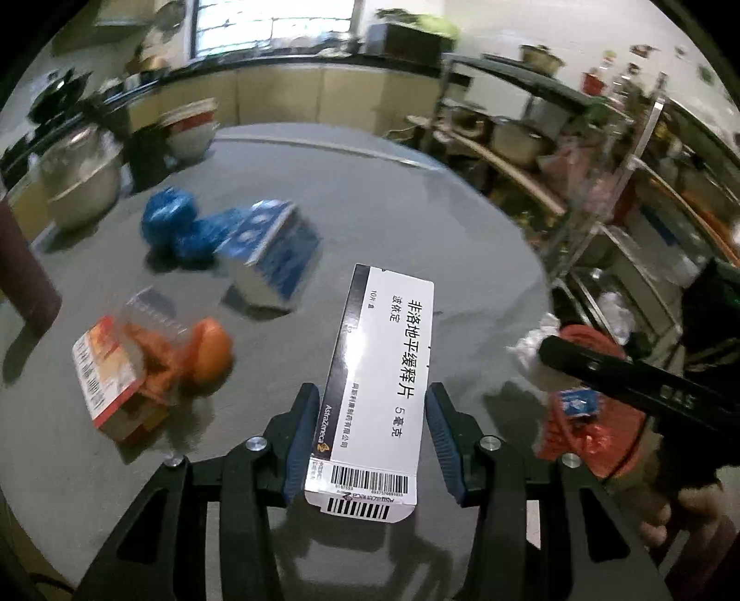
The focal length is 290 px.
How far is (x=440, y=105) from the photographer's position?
77.2 centimetres

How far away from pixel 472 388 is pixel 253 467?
0.609 ft

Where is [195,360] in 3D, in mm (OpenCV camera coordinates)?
(-113, 28, 158)

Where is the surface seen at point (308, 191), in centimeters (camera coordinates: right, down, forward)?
(-8.2, -16.8, 34.8)

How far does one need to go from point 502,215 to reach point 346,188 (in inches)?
9.56

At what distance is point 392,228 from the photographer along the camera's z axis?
12.60 inches

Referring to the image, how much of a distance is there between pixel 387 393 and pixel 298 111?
1.528 meters

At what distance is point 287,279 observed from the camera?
0.739 feet

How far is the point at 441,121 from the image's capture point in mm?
834

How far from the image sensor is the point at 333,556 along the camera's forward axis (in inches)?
4.96

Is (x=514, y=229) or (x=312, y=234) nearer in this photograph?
(x=312, y=234)

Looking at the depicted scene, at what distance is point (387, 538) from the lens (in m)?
0.137

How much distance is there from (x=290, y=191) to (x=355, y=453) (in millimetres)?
344

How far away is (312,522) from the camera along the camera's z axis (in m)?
0.138

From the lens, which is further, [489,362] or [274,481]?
[489,362]

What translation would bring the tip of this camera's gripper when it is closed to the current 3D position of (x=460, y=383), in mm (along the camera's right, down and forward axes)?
(72, 18, 81)

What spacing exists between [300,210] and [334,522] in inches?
12.52

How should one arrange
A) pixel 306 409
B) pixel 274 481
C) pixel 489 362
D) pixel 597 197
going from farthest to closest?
pixel 597 197 → pixel 489 362 → pixel 306 409 → pixel 274 481

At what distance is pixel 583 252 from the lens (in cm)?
49.5

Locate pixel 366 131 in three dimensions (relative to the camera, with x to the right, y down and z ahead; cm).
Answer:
(-1.8, -102.6, 133.1)

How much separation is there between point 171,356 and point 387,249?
228mm

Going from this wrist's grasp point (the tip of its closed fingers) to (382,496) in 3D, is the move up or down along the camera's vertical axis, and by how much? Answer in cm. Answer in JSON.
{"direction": "down", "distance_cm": 3.1}

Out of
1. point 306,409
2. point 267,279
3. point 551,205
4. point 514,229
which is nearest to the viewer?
point 306,409

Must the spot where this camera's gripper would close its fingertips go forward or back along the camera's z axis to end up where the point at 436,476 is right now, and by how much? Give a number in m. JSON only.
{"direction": "forward", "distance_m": 0.036}

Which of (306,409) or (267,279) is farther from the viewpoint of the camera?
(267,279)

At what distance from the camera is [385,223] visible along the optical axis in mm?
324

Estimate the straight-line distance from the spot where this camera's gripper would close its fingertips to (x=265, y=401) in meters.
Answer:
0.091
